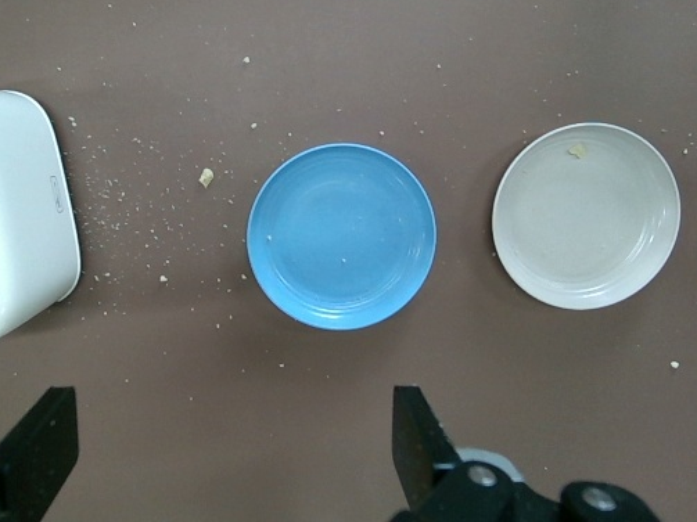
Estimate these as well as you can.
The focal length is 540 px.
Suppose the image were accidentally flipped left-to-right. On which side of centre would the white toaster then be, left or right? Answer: Right.
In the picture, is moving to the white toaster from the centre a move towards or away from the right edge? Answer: Away from.
